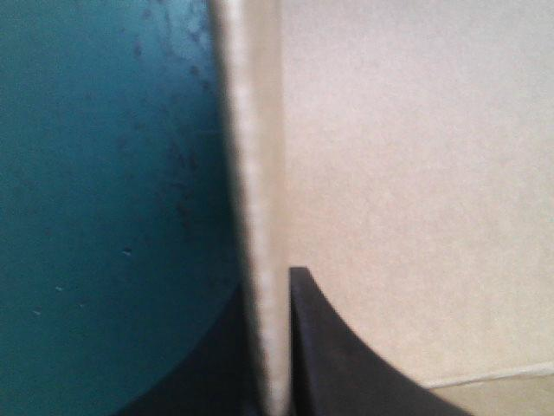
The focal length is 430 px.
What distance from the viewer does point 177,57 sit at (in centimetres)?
15.3

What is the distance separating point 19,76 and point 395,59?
132mm

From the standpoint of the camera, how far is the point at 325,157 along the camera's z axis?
16.0cm

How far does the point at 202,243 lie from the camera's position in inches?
6.72

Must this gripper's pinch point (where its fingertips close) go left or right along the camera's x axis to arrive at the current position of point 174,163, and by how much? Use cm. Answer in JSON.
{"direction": "left", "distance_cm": 3.9}

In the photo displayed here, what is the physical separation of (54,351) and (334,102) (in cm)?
15.1

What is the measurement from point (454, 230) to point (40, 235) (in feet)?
0.526

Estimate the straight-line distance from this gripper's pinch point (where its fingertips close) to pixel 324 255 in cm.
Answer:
5.4

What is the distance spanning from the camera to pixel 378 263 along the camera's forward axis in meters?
0.173

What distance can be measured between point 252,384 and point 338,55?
0.117 m

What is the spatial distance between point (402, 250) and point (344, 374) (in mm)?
112

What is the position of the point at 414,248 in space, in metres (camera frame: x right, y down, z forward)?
(0.056, 0.025, 0.172)

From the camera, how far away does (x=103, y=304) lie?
0.570 feet

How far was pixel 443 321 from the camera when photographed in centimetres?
18.2

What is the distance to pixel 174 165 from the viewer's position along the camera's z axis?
0.162 meters

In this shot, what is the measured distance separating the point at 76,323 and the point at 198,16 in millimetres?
129

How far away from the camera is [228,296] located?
17.7 centimetres

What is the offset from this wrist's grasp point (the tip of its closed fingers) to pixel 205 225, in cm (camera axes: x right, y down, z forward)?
(-2.8, -1.6, 4.9)

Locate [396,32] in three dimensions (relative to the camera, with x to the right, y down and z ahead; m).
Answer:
(0.043, -0.053, 0.149)

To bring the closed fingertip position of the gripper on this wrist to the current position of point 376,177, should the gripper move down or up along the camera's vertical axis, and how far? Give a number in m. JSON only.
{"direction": "up", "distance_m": 0.035}

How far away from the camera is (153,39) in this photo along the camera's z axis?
0.151 m

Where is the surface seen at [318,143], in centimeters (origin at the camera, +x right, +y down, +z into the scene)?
(1.7, -1.6, 15.9)
